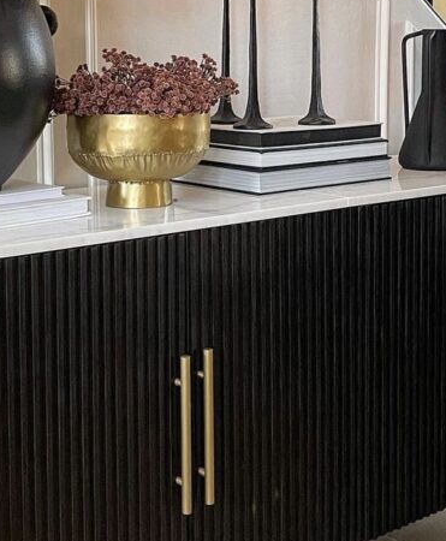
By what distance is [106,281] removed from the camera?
61.5 inches

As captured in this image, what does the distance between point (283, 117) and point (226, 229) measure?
0.67 m

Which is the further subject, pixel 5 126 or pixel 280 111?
pixel 280 111

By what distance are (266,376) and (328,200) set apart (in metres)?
0.31

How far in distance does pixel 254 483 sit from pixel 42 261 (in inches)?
21.6

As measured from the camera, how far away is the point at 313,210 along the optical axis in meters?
1.80

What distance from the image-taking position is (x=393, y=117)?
2.59m

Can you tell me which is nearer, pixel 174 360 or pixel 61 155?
pixel 174 360

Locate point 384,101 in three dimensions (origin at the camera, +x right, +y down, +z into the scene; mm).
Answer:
(380, -397, 2566)

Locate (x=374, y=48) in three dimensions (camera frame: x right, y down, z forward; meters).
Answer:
(0.35, -0.52, 2.53)

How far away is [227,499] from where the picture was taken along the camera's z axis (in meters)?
1.76

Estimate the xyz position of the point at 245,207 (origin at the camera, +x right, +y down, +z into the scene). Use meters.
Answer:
(0.04, -0.10, 1.74)

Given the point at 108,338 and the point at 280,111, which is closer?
the point at 108,338

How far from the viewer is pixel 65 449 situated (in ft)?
5.12

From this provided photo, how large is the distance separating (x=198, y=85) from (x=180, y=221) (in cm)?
23

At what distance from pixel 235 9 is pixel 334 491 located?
979 millimetres

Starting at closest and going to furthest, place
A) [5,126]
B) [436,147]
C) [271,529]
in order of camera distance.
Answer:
[5,126] < [271,529] < [436,147]

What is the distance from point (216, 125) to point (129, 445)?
0.67 metres

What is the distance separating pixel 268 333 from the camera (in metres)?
1.77

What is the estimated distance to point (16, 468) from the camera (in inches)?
59.6

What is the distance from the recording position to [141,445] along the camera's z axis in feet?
5.37

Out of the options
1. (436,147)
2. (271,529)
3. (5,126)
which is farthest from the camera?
(436,147)

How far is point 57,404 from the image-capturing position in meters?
1.54
